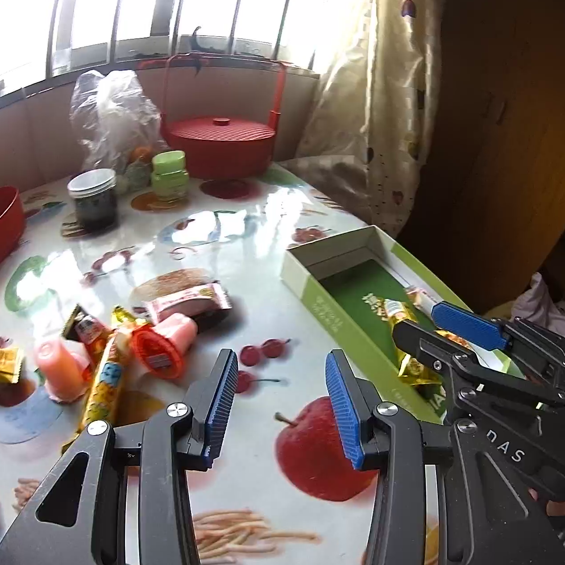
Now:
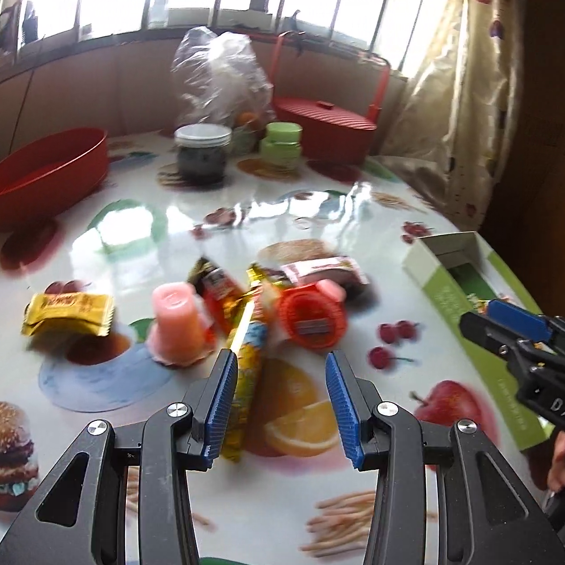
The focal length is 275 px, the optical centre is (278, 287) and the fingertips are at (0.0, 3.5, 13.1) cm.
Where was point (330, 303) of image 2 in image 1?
[162, 340]
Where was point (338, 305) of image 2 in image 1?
[168, 340]
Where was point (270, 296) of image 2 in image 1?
[125, 337]
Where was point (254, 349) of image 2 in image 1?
[107, 386]
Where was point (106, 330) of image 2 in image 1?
[16, 378]
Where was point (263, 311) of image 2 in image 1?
[116, 352]
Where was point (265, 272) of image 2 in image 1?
[133, 312]
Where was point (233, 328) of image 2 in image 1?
[97, 368]
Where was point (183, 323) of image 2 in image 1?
[57, 369]
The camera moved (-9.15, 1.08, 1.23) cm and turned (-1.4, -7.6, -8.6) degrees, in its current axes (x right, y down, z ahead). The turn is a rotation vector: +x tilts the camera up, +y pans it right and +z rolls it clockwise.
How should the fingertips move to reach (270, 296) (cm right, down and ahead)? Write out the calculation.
Match in image 1: (125, 337)
Lens distortion: too large to triangulate
Estimated depth: about 19.0 cm
Right of the camera = (x - centre x) * depth / focal length = (270 - 278) * 19.0 / 275 = -0.6 cm
Down from the camera = (y - centre y) * depth / focal length = (296 - 287) * 19.0 / 275 = 0.6 cm
Offset = (right, down, depth) - fingertips = (-0.6, 0.6, 19.0) - (0.0, 3.5, 13.1) = (-0.6, -2.9, 5.9) cm
Between the fingers? no
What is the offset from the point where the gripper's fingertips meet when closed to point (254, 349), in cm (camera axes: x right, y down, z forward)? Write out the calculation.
Match in image 1: (107, 386)
Lens distortion: too large to triangulate
Estimated depth: about 15.9 cm
Right of the camera: about -1.5 cm
Down from the camera: about 3.7 cm
Offset = (right, down, depth) - fingertips = (-1.5, 3.7, 15.9) - (0.0, 3.5, 13.1) = (-1.5, 0.2, 2.8) cm
Between the fingers? no
